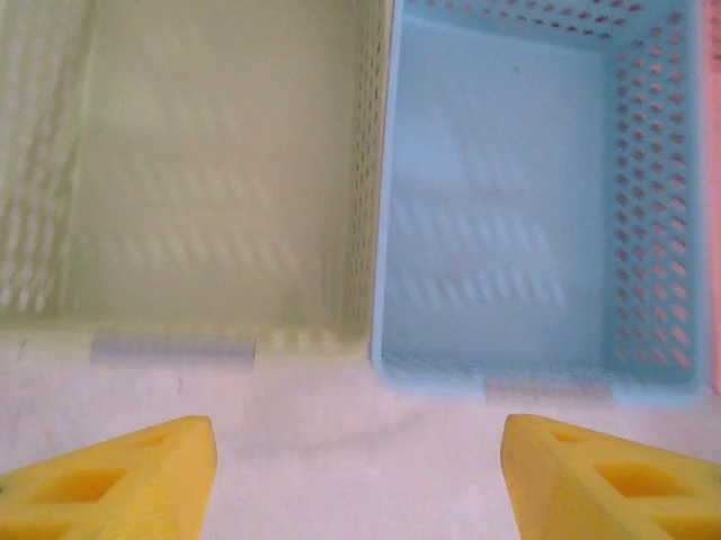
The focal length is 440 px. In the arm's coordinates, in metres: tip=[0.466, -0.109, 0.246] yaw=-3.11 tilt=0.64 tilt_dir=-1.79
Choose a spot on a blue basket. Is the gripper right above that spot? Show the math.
Blue basket: at (544, 246)
Going straight down, the gripper lands at: (297, 372)
Error right in the image ≈ 0.190 m
Error up in the image ≈ 0.093 m
Image right, in the arm's axes = (cos(yaw), sin(yaw)) = (cos(-3.11), sin(-3.11)) = (-1.000, -0.032)
Image up, in the arm's axes = (-sin(yaw), cos(yaw)) = (0.032, -1.000)
Move = error right × image right + error up × image up = 0.190 × (-1.000, -0.032) + 0.093 × (0.032, -1.000) = (-0.187, -0.099) m
Target = tip + move = (0.466, -0.109) + (-0.187, -0.099) = (0.279, -0.208) m
Length of the move = √((-0.187)² + (-0.099)²) = 0.212 m
Lined up (within 0.02 m)? 0.212 ≥ 0.02, so no
